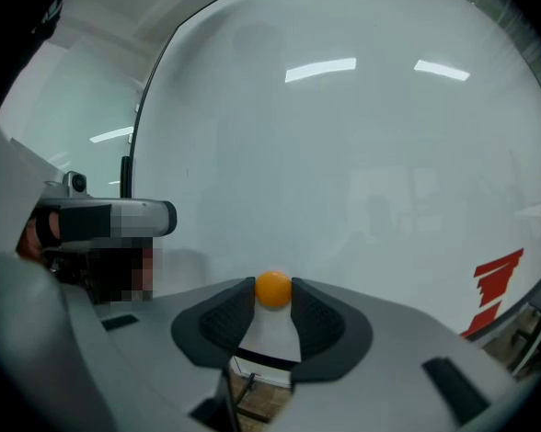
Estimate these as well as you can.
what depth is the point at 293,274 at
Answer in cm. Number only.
11.2
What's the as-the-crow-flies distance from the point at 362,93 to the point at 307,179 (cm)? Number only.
11.2
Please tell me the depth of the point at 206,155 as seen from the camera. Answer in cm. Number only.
14.1
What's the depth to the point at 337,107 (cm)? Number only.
10.2
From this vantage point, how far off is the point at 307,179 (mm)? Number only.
110
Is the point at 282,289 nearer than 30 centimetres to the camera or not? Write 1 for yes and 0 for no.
1
